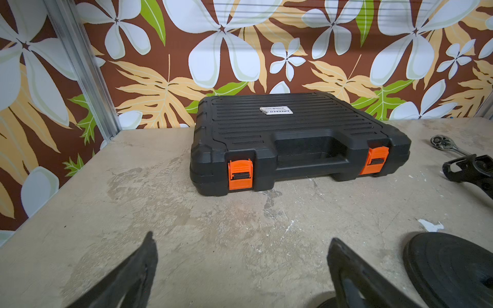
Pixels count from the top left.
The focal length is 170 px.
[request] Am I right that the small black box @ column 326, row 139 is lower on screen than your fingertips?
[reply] No.
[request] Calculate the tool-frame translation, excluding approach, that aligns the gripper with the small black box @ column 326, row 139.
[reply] Right: 14.0 cm; down: 2.9 cm.
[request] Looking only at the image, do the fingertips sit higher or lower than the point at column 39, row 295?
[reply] Higher.
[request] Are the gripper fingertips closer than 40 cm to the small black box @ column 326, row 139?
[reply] Yes.
